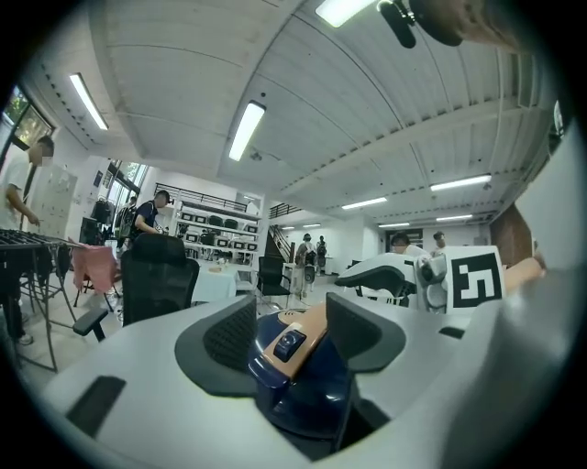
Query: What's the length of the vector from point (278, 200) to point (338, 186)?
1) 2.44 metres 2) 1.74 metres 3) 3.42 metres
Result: 2)
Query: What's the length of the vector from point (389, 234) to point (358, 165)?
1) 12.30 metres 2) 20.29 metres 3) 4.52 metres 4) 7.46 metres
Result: 3)
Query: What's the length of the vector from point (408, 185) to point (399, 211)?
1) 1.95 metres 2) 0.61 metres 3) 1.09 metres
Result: 1)
